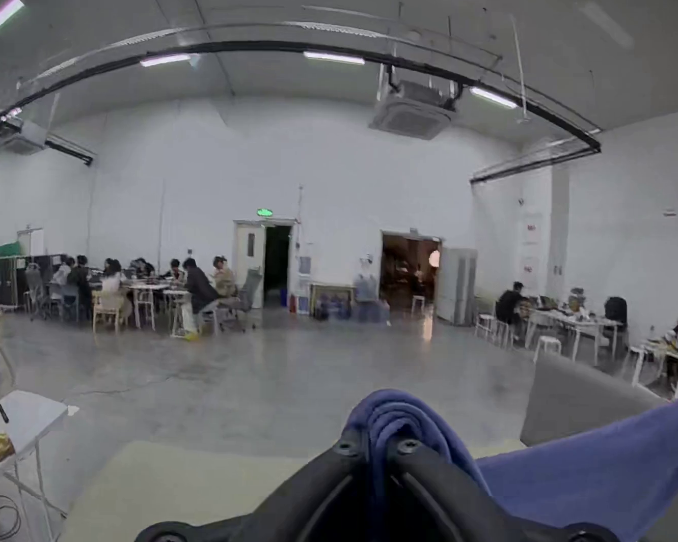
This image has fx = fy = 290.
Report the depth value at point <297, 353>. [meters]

The depth is 4.013 m.

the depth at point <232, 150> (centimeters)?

The depth is 651.2 cm.

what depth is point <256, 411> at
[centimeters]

Looks like 236.1 cm.

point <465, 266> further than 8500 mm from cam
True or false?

False

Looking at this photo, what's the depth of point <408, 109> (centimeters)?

Around 332.1 cm.

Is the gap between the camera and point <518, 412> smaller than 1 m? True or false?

False

